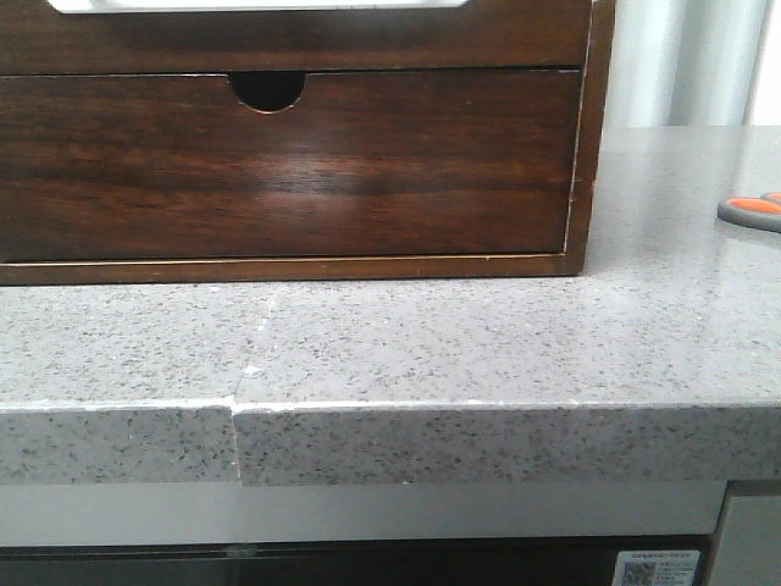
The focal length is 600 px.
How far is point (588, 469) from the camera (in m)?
0.248
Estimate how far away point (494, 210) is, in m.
0.333
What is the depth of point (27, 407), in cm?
24.0
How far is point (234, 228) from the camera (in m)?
0.334
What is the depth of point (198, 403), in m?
0.241
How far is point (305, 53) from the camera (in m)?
0.302
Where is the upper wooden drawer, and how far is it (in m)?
(37, 39), 0.299 m
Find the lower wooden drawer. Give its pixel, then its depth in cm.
(175, 166), 32.2 cm
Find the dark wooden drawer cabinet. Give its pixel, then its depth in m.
(470, 139), 0.319 m
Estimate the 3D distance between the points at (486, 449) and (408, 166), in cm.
15.7
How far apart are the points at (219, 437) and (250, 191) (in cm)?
14.1
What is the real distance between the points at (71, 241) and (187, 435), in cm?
15.8
